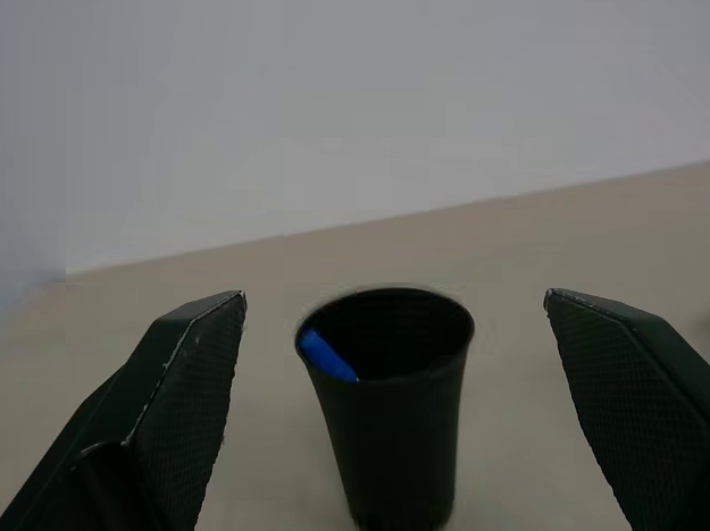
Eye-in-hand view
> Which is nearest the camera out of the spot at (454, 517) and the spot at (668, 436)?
The spot at (668, 436).
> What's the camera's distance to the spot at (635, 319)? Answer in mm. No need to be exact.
75 mm.
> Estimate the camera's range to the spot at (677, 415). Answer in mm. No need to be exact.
62 mm.
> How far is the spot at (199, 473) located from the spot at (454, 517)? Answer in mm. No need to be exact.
210 mm.
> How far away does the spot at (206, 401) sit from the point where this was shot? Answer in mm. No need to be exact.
79 mm.
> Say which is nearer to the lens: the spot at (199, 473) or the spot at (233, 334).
The spot at (199, 473).
